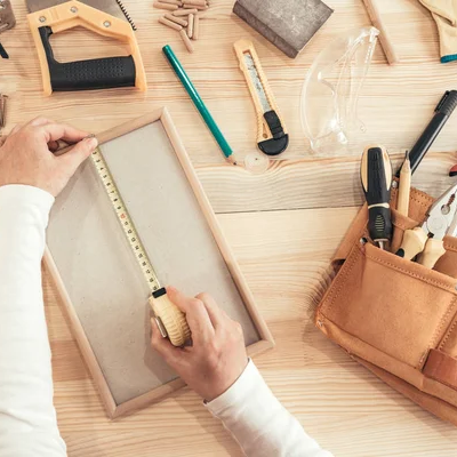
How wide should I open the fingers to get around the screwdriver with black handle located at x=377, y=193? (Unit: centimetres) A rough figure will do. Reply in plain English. Maybe 3 centimeters.
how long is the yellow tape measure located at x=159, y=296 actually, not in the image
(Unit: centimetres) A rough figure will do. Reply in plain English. It comes to about 25 centimeters.
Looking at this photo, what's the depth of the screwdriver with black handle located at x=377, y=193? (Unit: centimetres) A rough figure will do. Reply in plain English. The camera is 82 centimeters from the screwdriver with black handle located at x=377, y=193.
